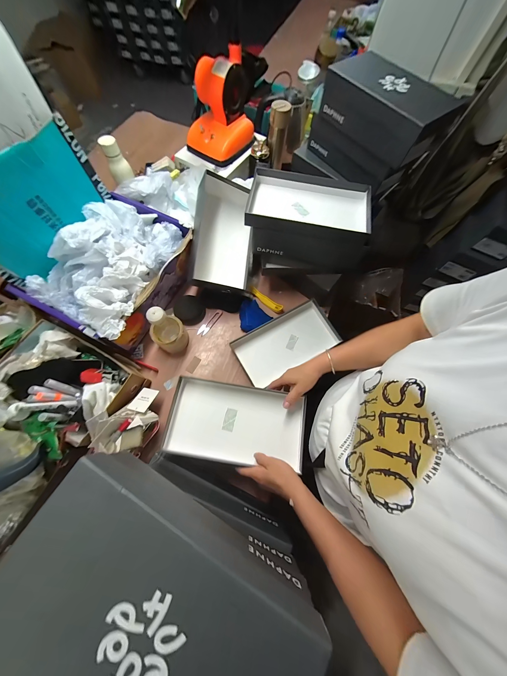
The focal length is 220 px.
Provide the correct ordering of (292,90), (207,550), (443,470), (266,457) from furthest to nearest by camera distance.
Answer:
(292,90)
(266,457)
(207,550)
(443,470)

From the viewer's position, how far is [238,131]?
30.64 inches

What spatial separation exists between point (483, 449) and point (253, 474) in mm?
369

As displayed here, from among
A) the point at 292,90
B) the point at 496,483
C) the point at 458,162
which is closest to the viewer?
the point at 496,483

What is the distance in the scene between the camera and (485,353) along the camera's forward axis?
0.195 meters

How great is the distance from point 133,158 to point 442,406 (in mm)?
1420

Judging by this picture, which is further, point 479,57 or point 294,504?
point 479,57

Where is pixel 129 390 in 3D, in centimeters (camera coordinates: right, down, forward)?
(-31.3, 13.3, 55.8)

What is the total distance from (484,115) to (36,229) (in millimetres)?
1356

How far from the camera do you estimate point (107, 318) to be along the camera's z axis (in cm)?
50.6

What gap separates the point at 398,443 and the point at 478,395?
86 millimetres

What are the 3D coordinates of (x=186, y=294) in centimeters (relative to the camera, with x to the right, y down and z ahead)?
(-20.9, -13.6, 68.6)

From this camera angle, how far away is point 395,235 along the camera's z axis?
1.011 m

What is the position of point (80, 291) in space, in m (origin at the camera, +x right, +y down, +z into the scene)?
(-0.379, -0.101, 0.485)

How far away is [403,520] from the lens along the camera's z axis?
198 millimetres

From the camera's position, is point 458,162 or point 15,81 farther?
point 458,162

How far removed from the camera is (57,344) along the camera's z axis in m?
0.547

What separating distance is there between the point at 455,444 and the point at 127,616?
1.070 ft

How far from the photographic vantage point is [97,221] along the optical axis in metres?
0.598

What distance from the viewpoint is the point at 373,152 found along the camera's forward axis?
57.0 centimetres

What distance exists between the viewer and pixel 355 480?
0.265 metres

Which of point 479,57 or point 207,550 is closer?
point 207,550

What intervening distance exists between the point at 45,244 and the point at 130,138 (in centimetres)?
80.2
